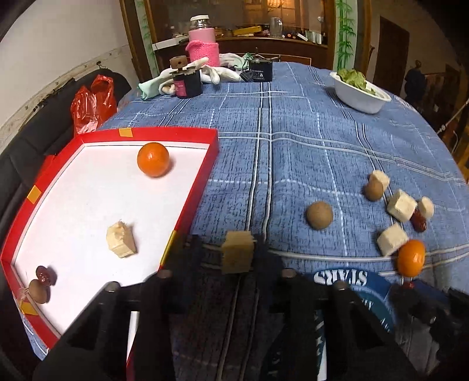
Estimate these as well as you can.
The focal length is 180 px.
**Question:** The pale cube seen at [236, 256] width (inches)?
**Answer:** Looks like 0.7 inches.

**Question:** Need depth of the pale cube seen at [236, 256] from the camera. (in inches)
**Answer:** Around 3.7 inches.

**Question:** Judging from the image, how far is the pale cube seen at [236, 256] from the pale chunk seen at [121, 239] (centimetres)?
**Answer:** Somewhere around 7.3 centimetres.

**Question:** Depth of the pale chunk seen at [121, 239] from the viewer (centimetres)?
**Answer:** Its depth is about 9.9 centimetres.

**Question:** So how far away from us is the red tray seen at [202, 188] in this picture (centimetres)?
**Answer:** I'd say 14.3 centimetres.

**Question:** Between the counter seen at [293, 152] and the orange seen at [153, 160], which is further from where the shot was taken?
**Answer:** Probably the counter.

